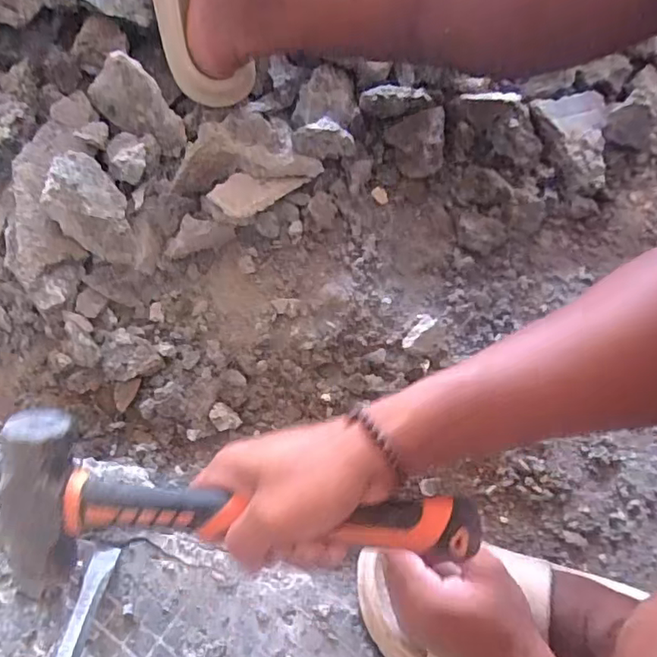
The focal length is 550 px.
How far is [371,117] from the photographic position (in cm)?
62.6

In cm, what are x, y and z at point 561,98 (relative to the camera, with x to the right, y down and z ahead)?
(23.3, -23.4, 64.1)

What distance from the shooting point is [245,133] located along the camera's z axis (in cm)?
59.1

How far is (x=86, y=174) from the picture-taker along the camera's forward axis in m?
0.531

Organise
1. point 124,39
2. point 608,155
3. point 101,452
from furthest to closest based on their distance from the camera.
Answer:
point 608,155, point 124,39, point 101,452

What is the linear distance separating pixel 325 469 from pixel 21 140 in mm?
484

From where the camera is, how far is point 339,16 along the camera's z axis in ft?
1.680

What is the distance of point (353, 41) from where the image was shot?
1.735ft

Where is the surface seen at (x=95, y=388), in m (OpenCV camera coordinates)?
(-0.236, 0.061, 0.528)

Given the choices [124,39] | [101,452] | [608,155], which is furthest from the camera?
[608,155]

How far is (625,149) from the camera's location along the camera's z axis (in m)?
0.645

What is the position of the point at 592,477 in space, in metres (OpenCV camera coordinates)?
(0.236, 0.138, 0.535)

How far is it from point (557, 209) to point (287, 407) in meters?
0.344

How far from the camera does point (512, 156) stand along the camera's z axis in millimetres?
616

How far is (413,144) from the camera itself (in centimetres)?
59.2

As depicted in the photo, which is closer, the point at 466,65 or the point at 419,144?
the point at 466,65

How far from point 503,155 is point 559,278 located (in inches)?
5.47

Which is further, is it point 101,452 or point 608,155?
point 608,155

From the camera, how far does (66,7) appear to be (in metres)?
0.591

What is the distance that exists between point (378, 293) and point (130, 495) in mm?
343

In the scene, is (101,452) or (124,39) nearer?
(101,452)

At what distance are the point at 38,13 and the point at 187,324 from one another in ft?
1.228

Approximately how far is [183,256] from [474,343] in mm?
303
